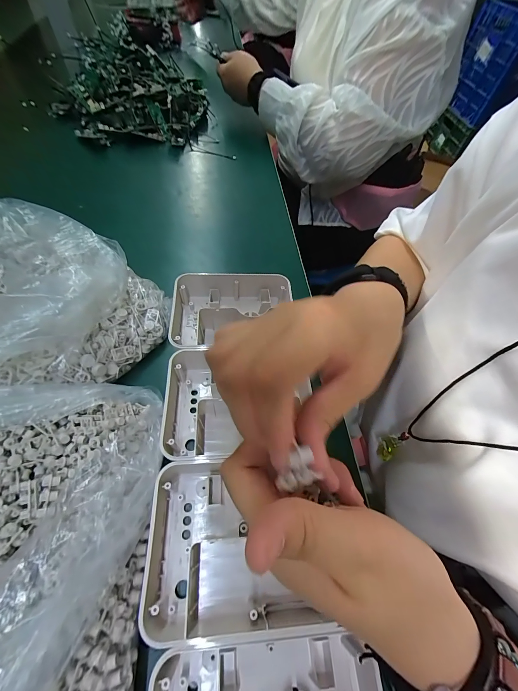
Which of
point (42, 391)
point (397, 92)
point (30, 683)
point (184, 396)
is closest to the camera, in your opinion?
point (30, 683)

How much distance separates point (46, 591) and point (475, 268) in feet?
0.961

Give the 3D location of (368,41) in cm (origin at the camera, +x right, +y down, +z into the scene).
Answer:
(16.2, -45.1, 41.3)

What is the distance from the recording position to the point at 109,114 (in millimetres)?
499

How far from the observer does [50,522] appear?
18.1 cm

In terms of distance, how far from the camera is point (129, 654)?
16.6 centimetres

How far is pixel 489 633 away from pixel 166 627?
182 mm

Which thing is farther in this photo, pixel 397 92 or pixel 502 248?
pixel 397 92

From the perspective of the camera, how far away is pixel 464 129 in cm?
153.4

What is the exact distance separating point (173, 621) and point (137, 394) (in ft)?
0.526

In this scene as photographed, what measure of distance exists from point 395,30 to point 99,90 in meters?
0.500

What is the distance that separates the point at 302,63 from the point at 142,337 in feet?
2.067

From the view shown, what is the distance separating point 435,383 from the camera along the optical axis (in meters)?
0.179

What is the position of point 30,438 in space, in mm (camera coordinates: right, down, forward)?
(-167, 68, 203)

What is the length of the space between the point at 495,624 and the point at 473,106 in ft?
7.204

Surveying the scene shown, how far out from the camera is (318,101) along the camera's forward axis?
19.13 inches

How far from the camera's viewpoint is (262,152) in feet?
1.822

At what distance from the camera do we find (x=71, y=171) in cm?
52.2

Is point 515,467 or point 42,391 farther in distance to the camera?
point 42,391

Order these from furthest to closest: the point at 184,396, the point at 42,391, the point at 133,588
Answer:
1. the point at 184,396
2. the point at 42,391
3. the point at 133,588

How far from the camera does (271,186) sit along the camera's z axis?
0.470 m

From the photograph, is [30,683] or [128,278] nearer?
[30,683]

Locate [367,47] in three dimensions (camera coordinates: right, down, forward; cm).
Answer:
(16.2, -44.5, 41.6)
